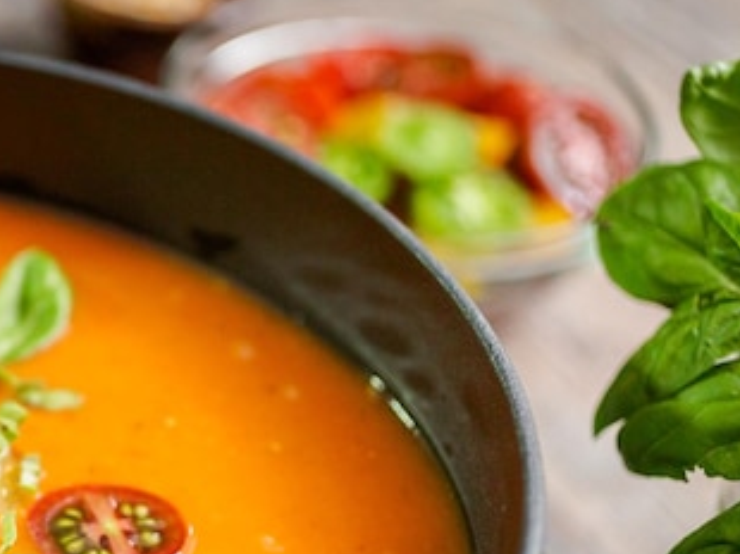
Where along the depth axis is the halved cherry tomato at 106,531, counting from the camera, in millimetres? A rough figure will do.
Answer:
Estimated at 510 millimeters.
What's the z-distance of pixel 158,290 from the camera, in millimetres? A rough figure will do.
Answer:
Maybe 581 millimeters.
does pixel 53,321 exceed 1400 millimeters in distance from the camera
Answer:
No.
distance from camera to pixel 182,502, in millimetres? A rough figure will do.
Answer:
Somewhere near 522 millimeters.
